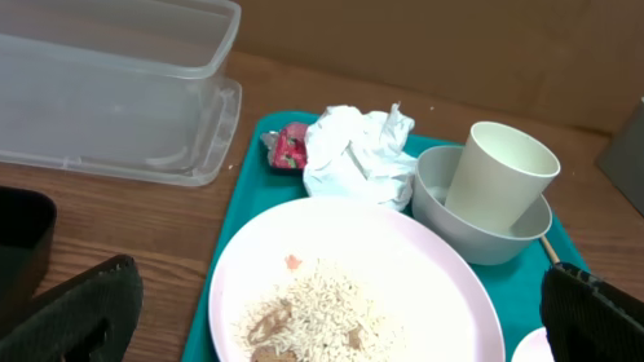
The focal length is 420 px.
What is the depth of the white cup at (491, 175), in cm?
31.6
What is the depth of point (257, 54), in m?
0.61
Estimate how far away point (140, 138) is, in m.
0.33
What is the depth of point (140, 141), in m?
0.33
